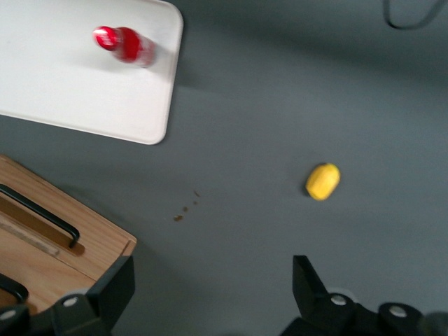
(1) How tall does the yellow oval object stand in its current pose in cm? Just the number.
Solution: 4.3
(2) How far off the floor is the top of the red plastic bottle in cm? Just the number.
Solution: 16.7
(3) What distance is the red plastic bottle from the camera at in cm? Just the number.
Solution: 39.0
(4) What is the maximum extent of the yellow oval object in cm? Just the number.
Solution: 8.2
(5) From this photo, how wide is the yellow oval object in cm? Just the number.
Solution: 5.6
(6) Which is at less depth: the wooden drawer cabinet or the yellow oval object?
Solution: wooden drawer cabinet
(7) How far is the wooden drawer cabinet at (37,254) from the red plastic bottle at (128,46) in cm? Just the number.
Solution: 36.9
